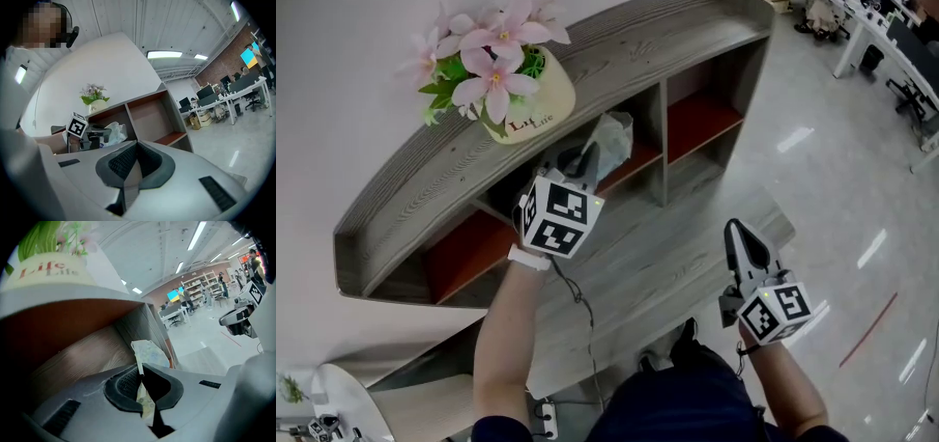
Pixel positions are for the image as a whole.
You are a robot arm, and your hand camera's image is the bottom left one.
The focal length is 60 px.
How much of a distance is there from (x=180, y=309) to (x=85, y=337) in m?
2.638

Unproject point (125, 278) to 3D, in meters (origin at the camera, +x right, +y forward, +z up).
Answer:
(-0.594, 2.256, 2.181)

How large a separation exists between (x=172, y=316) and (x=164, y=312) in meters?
0.331

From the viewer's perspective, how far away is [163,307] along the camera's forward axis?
124.98 inches

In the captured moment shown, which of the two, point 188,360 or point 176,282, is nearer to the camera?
point 188,360

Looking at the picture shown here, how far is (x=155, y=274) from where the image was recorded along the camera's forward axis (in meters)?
2.776

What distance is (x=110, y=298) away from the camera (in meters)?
0.048

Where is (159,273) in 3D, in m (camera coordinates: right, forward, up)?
(1.132, 2.861, 3.257)

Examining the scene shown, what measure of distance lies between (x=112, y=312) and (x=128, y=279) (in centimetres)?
323.9

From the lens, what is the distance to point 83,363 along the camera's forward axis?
0.333ft

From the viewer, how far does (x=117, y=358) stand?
0.184 metres

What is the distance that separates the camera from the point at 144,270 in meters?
2.230

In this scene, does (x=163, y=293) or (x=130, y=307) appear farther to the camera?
(x=163, y=293)

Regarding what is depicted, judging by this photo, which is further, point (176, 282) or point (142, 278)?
point (176, 282)

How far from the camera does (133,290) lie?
3.058m

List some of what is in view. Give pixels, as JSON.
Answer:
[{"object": "pack", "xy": [151, 353]}]

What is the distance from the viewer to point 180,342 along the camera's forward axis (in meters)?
1.815

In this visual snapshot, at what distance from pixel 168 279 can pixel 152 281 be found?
1252 millimetres
